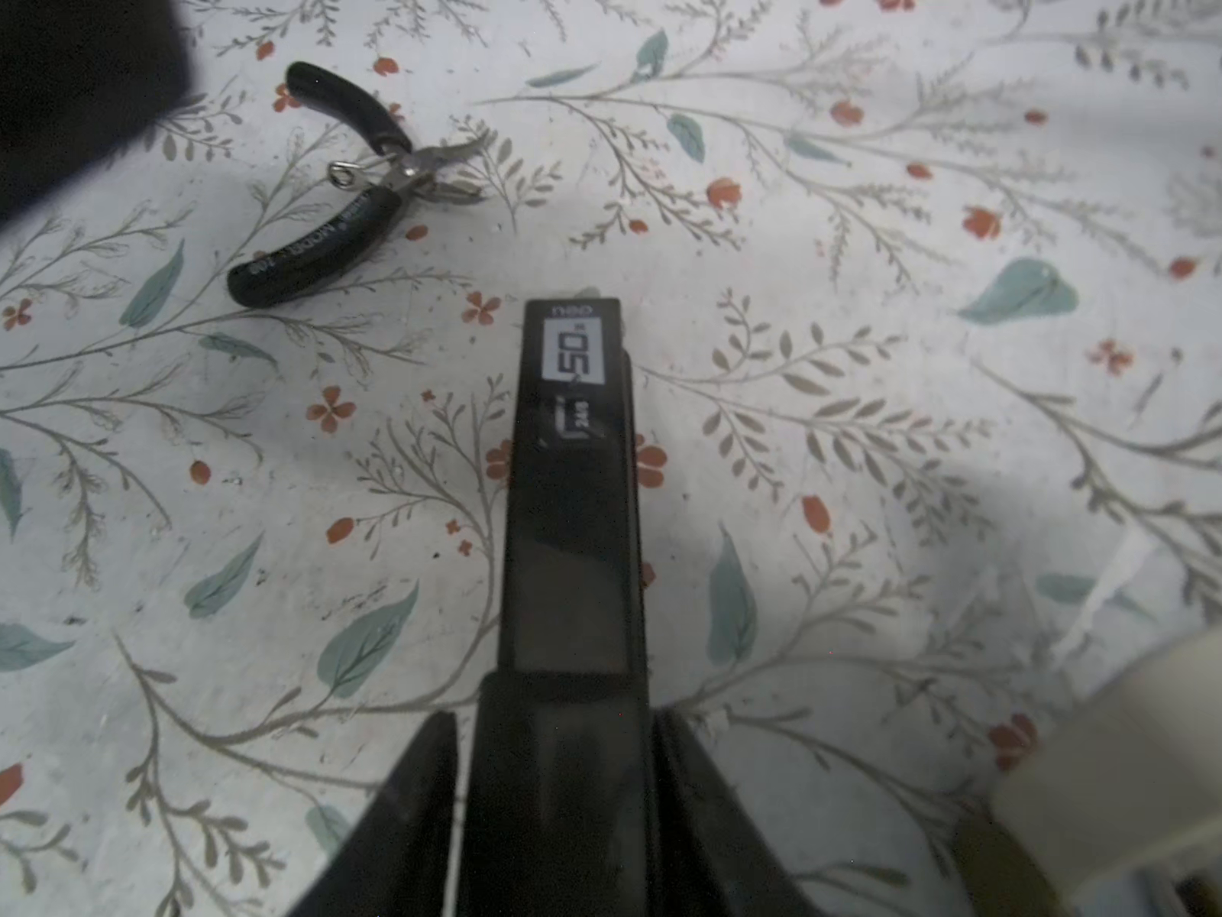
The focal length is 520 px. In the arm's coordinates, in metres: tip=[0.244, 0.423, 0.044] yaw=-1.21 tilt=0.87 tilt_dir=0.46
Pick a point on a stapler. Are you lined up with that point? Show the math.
Stapler: at (569, 510)
Where the gripper would land if lowered straight down: (549, 739)
Error right in the image ~ 0.005 m
Error up in the image ~ 0.037 m
Image right, in the arm's axes = (cos(yaw), sin(yaw)) = (cos(-1.21), sin(-1.21)) = (0.353, -0.936)
Image up, in the arm's axes = (-sin(yaw), cos(yaw)) = (0.936, 0.353)
Move = error right * image right + error up * image up = 0.005 * (0.353, -0.936) + 0.037 * (0.936, 0.353) = (0.036, 0.008) m
New position = tip + move = (0.244, 0.423) + (0.036, 0.008) = (0.280, 0.431) m
Length of the move = sqrt(0.036**2 + 0.008**2) = 0.037 m
Lined up (within 0.02 m)? 0.037 >= 0.02, so no
